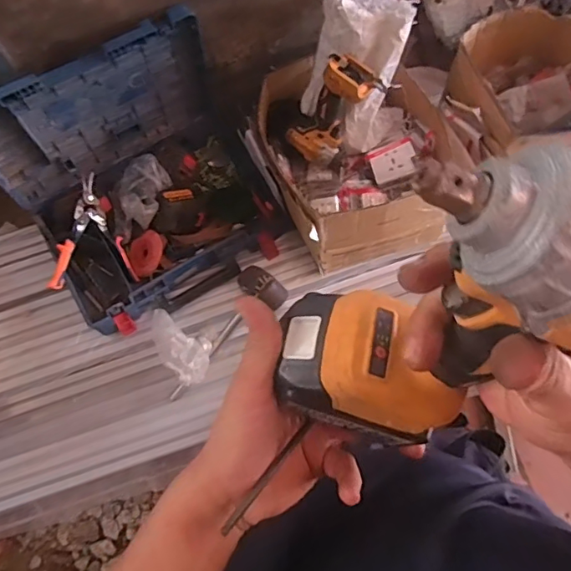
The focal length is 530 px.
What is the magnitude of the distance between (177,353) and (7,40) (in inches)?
23.79

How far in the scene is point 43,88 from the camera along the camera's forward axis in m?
0.876

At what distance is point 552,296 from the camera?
0.570 feet

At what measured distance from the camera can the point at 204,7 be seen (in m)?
0.913

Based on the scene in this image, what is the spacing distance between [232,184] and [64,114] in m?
0.385

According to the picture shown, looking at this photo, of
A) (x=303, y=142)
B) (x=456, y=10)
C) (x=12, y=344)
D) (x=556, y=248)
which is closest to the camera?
(x=556, y=248)

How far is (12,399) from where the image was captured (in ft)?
3.591

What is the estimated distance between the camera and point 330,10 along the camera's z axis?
2.970 ft

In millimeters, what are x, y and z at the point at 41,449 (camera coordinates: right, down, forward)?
(-537, 357, 1168)

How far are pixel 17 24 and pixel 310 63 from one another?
552mm

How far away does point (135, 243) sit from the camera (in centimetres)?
109.4

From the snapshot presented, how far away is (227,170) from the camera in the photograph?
1.186m

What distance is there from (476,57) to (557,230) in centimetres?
116.0

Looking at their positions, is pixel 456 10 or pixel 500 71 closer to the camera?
pixel 500 71

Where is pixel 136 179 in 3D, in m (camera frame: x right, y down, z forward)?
(-0.299, -0.214, 1.036)

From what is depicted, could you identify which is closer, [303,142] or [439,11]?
[303,142]

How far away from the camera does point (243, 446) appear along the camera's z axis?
0.336 metres

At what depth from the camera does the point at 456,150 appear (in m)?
0.980

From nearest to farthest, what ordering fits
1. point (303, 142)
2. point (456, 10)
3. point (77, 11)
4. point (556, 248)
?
point (556, 248)
point (77, 11)
point (303, 142)
point (456, 10)

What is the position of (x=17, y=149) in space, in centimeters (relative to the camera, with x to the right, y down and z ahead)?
(-50.3, -25.5, 95.5)

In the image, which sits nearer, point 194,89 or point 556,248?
point 556,248

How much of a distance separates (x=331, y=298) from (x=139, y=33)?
726mm

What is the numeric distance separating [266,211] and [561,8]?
1139mm
